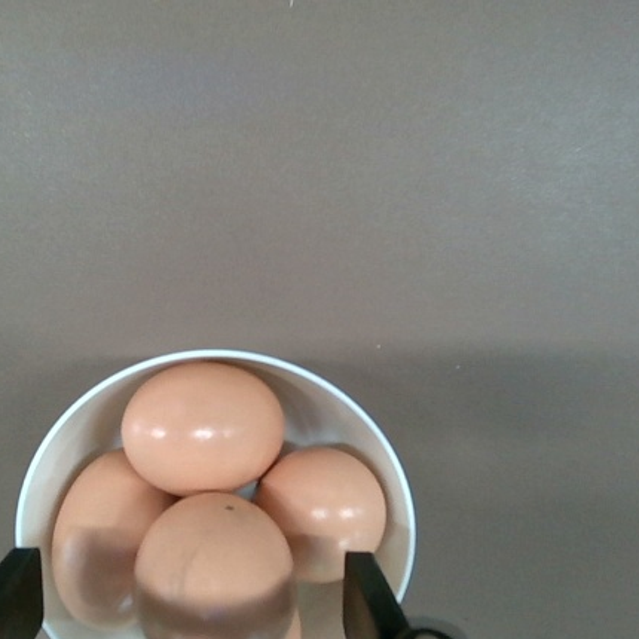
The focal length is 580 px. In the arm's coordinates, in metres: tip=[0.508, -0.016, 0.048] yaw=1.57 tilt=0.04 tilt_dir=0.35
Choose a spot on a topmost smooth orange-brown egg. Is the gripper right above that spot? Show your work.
Topmost smooth orange-brown egg: at (213, 583)
Spot straight below the gripper: (197, 568)
Gap right in the picture ≈ 0.005 m
Gap up in the picture ≈ 0.006 m (measured in the arm's xy plane; from this camera angle, the point appears below the landing spot)
Picture right, in the arm's axes = (cos(yaw), sin(yaw)) = (cos(1.57), sin(1.57)) = (0.001, 1.000)
Picture up, in the arm's axes = (-sin(yaw), cos(yaw)) = (-1.000, 0.001)
Move = gap right * picture right + gap up * picture up = 0.005 * (0.001, 1.000) + 0.006 * (-1.000, 0.001) = (-0.006, 0.005) m
New position = tip + move = (0.508, -0.016) + (-0.006, 0.005) = (0.502, -0.011) m
Distance to move = sqrt((-0.006)^2 + 0.005^2) = 0.008 m
Lined up (within 0.02 m)? 0.008 < 0.02, so yes
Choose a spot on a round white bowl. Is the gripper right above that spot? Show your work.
Round white bowl: at (88, 431)
Spot straight below the gripper: (197, 568)
Gap right in the picture ≈ -0.035 m
Gap up in the picture ≈ 0.034 m
Picture right, in the arm's axes = (cos(yaw), sin(yaw)) = (cos(1.57), sin(1.57)) = (0.001, 1.000)
Picture up, in the arm's axes = (-sin(yaw), cos(yaw)) = (-1.000, 0.001)
Move = gap right * picture right + gap up * picture up = -0.035 * (0.001, 1.000) + 0.034 * (-1.000, 0.001) = (-0.034, -0.035) m
New position = tip + move = (0.508, -0.016) + (-0.034, -0.035) = (0.474, -0.051) m
Distance to move = sqrt((-0.034)^2 + (-0.035)^2) = 0.049 m
Lined up (within 0.02 m)? 0.049 >= 0.02, so no
